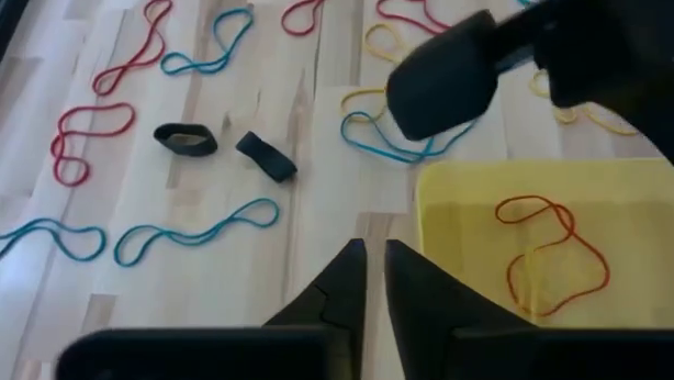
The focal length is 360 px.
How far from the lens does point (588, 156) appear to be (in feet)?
0.99

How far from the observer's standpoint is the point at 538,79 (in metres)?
0.33

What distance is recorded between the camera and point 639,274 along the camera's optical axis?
26.5 centimetres

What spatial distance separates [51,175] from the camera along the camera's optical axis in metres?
0.35

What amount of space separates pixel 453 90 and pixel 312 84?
0.25 m

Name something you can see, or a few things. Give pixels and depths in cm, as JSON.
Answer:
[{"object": "bin", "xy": [648, 212], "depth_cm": 28.0}]

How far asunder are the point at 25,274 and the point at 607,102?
426 millimetres

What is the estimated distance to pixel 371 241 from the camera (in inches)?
11.60

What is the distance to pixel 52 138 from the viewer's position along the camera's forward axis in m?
0.36

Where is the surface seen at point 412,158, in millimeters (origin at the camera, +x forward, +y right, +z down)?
(316, 67, -28)

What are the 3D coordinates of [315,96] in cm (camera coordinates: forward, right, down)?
(35.0, -2.1, -9.2)

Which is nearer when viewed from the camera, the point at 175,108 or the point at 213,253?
the point at 213,253

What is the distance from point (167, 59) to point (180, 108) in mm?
67

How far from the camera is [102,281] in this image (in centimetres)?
30.4

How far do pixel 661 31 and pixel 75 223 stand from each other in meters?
0.41

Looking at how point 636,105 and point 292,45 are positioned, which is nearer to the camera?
point 636,105

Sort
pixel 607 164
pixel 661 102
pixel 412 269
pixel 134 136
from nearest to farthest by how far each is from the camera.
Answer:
pixel 412 269
pixel 661 102
pixel 607 164
pixel 134 136

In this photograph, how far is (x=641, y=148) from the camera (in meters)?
0.30
